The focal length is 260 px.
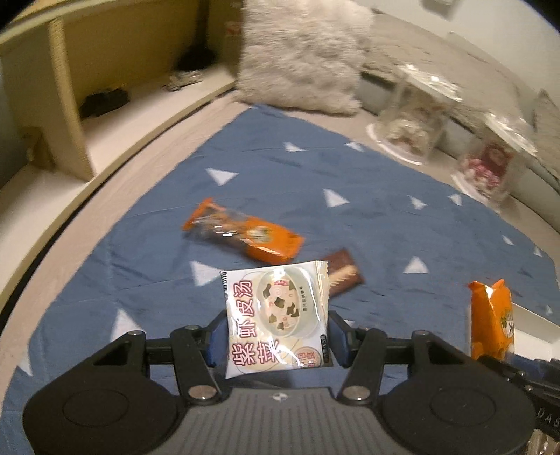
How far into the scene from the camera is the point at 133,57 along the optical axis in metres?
0.455

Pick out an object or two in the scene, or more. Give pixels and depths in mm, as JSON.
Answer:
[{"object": "blue blanket", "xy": [350, 217], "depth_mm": 396}, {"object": "white soup packet", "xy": [277, 312], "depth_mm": 136}]

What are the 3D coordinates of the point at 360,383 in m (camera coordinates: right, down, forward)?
(0.023, 0.036, 0.065)

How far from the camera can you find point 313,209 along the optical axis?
38.4cm

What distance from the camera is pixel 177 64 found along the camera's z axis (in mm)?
620

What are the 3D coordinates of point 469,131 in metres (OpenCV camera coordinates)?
(0.626, -0.408, 0.616)

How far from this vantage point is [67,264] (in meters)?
0.255

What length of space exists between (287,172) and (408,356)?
0.374 m

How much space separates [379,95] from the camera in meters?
0.658

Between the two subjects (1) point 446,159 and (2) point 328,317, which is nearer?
(2) point 328,317

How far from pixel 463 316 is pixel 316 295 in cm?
34.0

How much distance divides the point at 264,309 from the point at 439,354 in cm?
8.8

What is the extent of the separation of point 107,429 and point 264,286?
0.109 m

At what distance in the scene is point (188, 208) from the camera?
1.075 feet

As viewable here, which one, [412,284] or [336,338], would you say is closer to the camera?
[336,338]

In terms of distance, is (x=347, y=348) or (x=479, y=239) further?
(x=479, y=239)

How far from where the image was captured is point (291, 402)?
0.058 metres

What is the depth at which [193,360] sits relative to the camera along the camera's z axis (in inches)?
3.03
